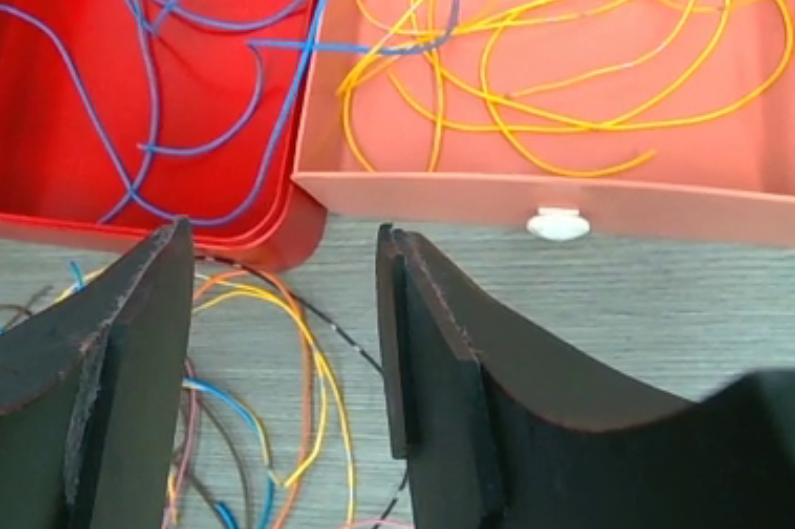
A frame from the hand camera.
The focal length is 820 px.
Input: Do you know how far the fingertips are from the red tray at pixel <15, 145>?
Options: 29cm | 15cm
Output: 29cm
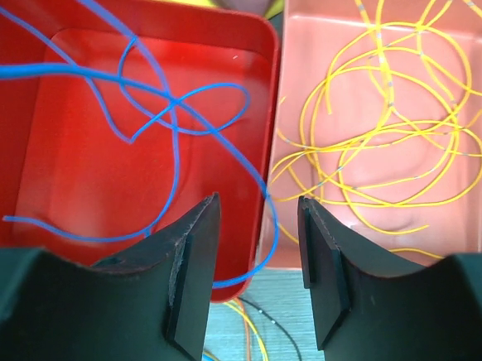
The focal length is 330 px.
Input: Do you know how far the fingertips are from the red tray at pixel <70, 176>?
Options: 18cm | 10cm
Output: 18cm
